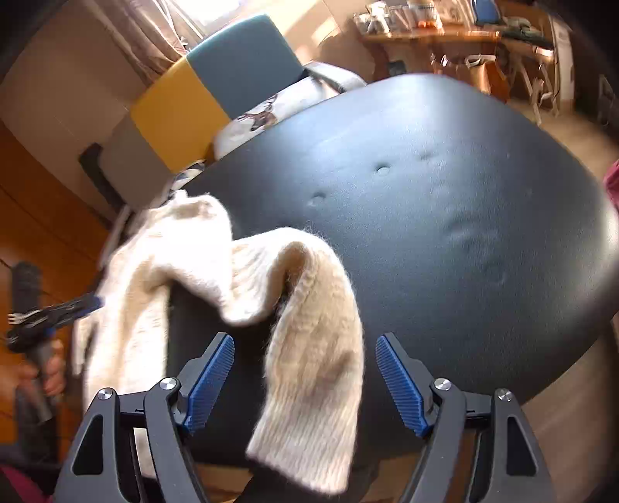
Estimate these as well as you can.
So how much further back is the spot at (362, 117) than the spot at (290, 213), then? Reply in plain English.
It's 44 mm deeper.
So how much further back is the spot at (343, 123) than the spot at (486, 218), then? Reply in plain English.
It's 167 mm deeper.
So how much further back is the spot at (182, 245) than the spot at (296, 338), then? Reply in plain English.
It's 148 mm deeper.
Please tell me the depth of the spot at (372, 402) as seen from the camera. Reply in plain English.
Somewhere near 138 mm.
